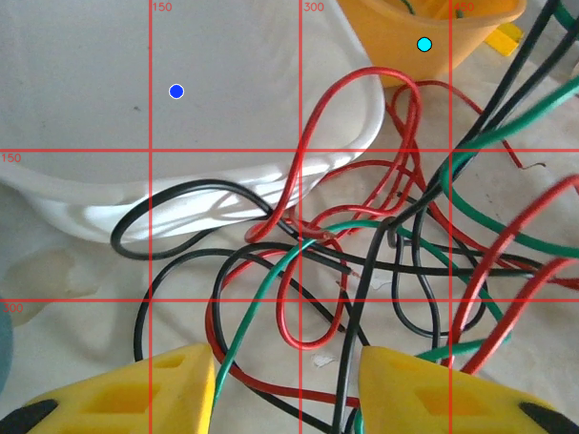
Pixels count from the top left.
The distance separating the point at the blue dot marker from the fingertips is 7 inches.
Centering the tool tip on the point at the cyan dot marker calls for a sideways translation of 3 inches to the right.
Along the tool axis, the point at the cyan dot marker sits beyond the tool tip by 7 inches.
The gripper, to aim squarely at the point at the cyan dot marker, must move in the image up.
